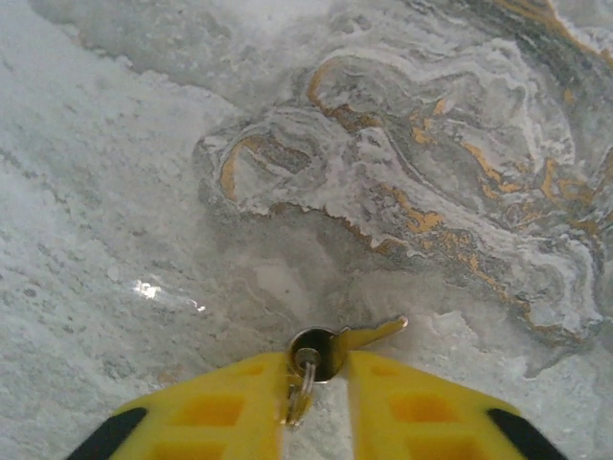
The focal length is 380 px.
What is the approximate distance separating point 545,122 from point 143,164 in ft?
0.288

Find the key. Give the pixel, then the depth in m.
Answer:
[370,333], 0.093 m

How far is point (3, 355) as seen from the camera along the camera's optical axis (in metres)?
0.093

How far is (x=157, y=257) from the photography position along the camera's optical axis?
0.285ft

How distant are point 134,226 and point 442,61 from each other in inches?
2.98

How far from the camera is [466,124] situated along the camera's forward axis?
0.080m

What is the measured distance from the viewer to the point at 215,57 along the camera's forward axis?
0.249 ft

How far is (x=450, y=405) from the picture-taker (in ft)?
0.210

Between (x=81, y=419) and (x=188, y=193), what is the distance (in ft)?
0.226

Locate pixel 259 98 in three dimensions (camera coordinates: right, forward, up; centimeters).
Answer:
(-1.1, 7.8, 2.8)

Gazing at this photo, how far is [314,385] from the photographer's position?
97 mm

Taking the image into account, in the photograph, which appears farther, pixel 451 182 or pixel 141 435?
pixel 451 182

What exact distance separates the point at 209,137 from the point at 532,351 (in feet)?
0.311

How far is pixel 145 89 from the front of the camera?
0.253 feet

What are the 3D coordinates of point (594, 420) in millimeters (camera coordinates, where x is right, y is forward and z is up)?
(77, 102, -52)

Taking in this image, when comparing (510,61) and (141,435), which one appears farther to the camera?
(510,61)

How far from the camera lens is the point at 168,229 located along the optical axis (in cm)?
8.5
